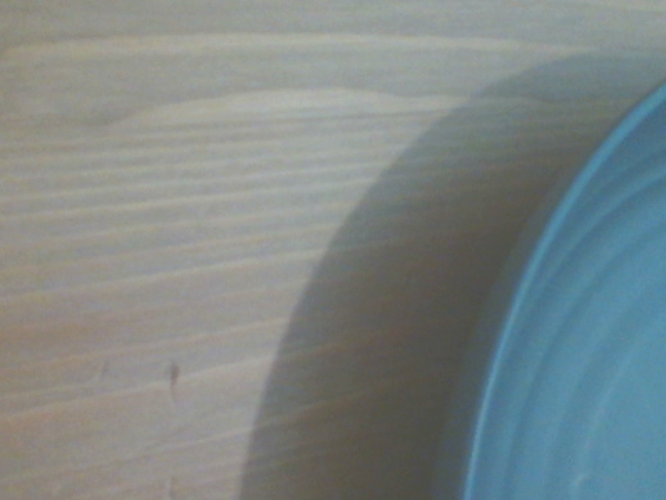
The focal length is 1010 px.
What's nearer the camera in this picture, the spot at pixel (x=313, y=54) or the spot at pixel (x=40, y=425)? the spot at pixel (x=40, y=425)
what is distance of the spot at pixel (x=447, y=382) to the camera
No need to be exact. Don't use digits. seventeen centimetres
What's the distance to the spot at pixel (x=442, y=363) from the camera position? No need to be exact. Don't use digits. seventeen centimetres
